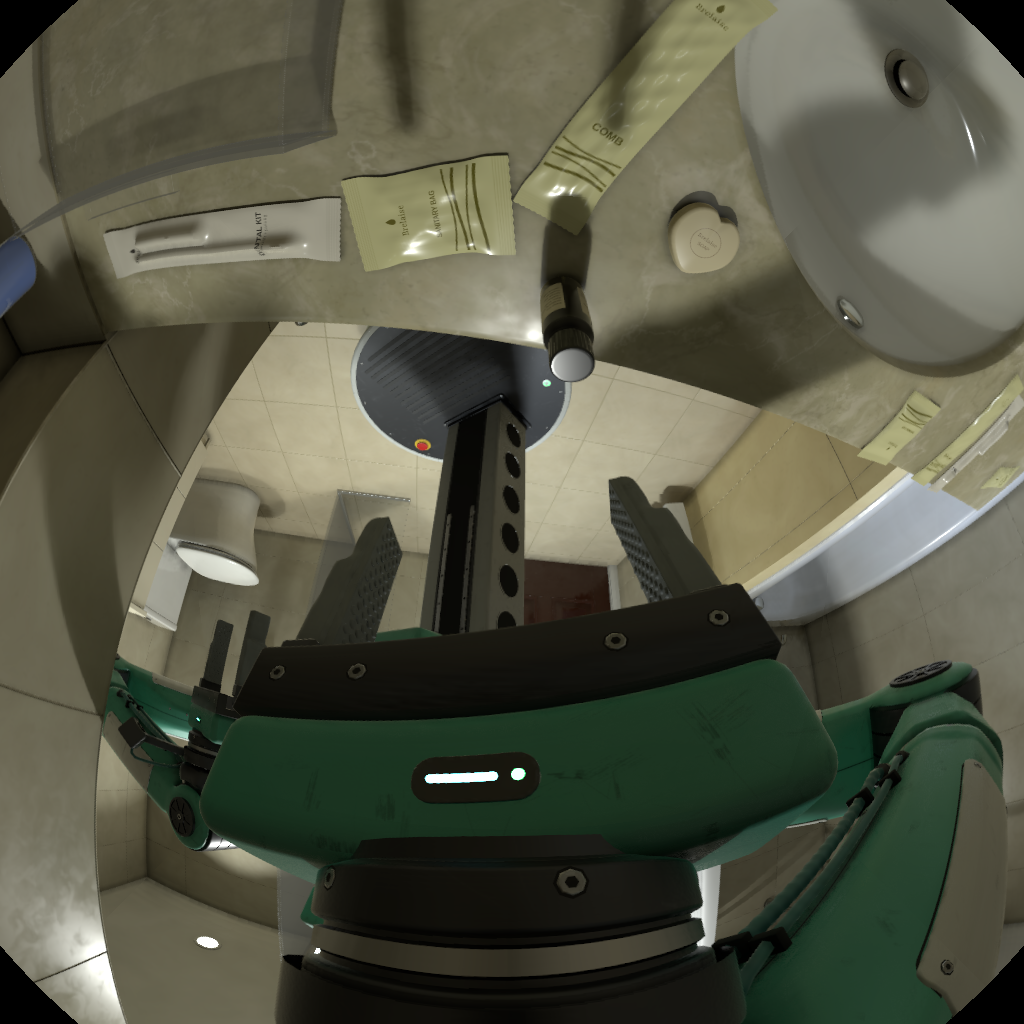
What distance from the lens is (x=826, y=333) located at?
9.17 inches

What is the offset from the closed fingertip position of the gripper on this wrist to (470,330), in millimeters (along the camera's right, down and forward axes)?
(-25, -132, 103)

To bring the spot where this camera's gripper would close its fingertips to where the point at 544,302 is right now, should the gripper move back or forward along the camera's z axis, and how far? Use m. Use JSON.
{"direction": "forward", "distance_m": 0.055}

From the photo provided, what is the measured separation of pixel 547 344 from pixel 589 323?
0.026m

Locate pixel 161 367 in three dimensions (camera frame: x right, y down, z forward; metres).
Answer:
(-0.408, -0.168, 0.324)

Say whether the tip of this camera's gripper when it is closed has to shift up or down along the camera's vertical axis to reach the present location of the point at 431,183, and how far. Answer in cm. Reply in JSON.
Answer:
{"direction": "up", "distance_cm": 18.7}

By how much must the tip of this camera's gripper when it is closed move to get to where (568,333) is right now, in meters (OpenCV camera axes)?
(0.034, -0.095, 0.029)

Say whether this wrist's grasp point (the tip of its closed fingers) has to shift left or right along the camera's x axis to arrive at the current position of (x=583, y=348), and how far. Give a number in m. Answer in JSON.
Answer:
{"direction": "right", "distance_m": 0.040}

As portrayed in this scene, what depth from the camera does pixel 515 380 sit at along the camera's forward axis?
3.122 feet

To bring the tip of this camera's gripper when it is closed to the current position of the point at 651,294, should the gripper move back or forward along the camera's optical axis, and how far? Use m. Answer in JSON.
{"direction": "forward", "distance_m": 0.070}

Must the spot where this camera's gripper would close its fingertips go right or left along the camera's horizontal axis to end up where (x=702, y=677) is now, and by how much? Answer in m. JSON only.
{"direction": "right", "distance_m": 0.037}

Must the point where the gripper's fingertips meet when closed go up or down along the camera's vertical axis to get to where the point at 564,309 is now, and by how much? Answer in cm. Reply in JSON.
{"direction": "up", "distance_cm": 11.4}

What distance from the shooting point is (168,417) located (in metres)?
0.359

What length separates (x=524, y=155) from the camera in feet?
0.530

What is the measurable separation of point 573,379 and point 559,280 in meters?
0.078

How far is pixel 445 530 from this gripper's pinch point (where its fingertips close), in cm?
71.9

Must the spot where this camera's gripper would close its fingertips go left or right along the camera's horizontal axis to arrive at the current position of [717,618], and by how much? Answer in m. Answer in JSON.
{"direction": "right", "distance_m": 0.043}

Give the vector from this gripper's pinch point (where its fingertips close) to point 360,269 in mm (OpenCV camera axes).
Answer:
(-96, -163, 57)

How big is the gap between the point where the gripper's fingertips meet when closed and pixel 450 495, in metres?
0.766

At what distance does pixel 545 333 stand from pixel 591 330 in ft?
0.083
